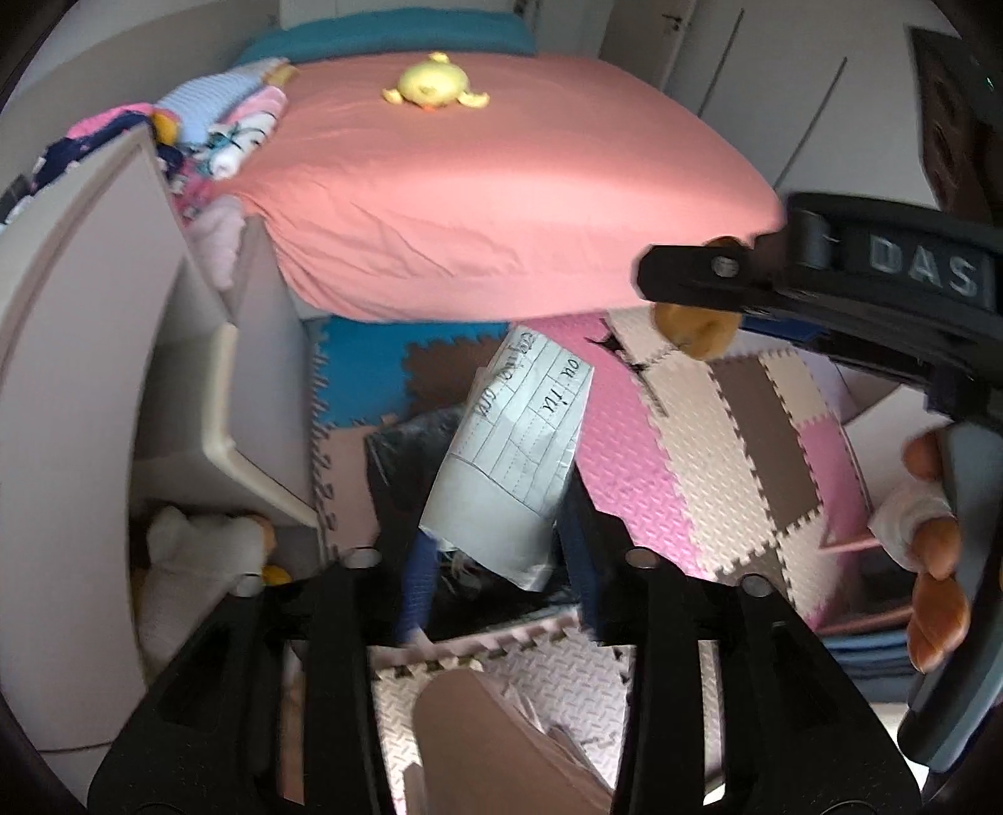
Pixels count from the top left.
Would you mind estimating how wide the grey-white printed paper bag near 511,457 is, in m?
0.034 m or so.
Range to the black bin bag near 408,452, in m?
The depth is 0.632 m.
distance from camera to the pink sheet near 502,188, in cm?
Maybe 64.9 cm.
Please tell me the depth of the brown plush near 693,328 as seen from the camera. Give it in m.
Estimated at 0.110 m.
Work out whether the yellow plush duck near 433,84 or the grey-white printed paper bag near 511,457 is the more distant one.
The yellow plush duck, it's more distant.
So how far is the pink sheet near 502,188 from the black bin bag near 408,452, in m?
0.509 m
